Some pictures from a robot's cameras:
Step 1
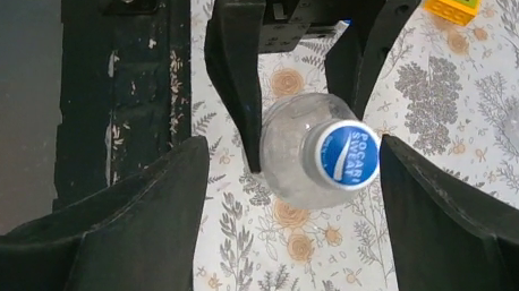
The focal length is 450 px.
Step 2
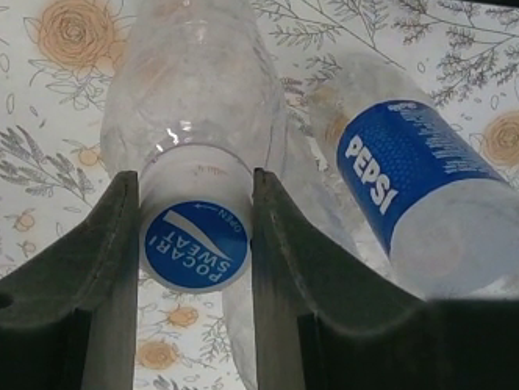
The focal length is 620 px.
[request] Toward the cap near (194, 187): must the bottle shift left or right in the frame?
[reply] Left.
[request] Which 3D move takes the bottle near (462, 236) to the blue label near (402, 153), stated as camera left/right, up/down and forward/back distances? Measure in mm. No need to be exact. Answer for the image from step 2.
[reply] Left: 6 mm, up: 26 mm and forward: 47 mm.
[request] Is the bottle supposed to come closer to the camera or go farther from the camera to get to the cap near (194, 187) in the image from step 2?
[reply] Closer.
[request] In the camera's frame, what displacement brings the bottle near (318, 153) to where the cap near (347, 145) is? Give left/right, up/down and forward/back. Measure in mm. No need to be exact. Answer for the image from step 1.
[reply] Right: 11 mm, up: 4 mm and back: 4 mm.
